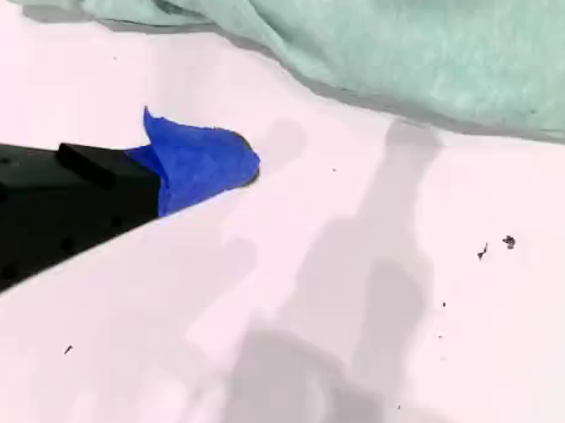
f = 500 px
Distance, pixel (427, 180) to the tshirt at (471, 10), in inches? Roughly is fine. around 2 inches
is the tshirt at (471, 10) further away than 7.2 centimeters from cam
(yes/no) yes
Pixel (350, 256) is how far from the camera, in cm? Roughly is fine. around 15 centimeters
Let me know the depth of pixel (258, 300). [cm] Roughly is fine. around 17 centimeters
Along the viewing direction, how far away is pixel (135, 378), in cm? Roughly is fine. around 19 centimeters
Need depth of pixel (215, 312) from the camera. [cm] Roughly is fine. around 18 centimeters
